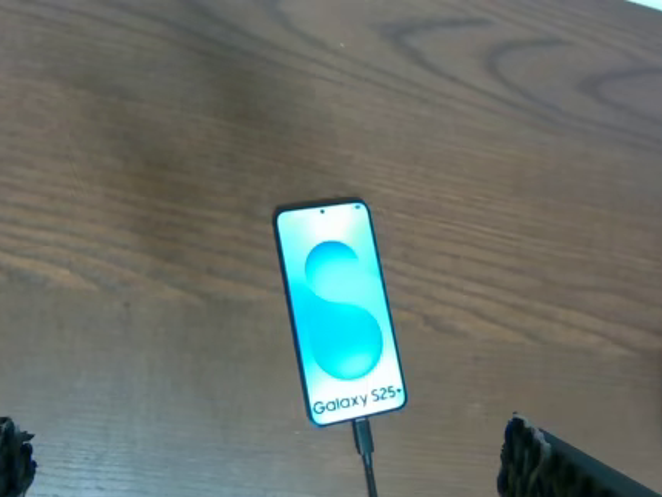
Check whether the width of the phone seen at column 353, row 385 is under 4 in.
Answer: Yes.
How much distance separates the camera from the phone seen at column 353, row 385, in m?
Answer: 0.357 m.
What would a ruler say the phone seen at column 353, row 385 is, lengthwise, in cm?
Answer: 15.8 cm.
